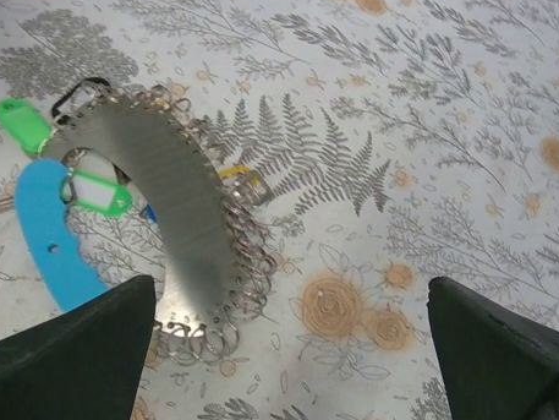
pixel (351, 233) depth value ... 337 millimeters
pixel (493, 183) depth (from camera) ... 386 millimeters
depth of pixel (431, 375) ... 302 millimeters
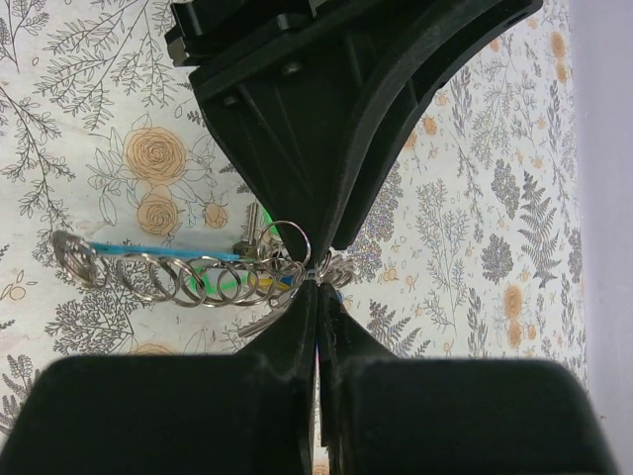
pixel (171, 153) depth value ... 267 millimeters
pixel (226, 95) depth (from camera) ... 129 millimeters
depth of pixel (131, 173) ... 252 millimeters
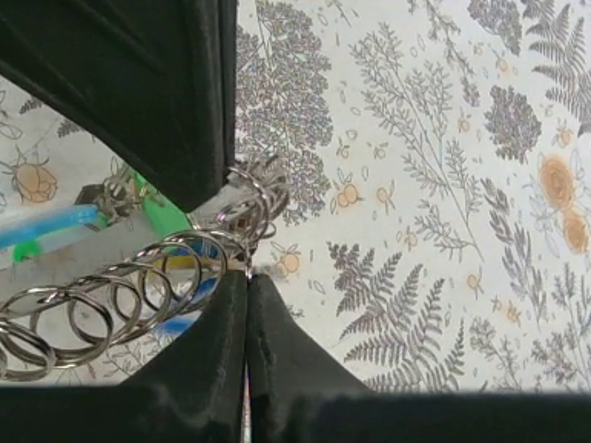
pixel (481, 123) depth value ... 428 millimeters
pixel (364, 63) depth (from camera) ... 376 millimeters
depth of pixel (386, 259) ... 360 millimeters
